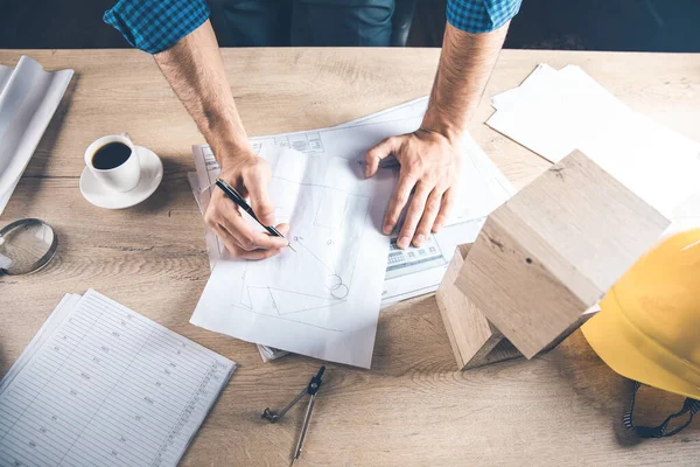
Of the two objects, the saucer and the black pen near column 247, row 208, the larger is the black pen.
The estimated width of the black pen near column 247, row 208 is 1.2 cm.
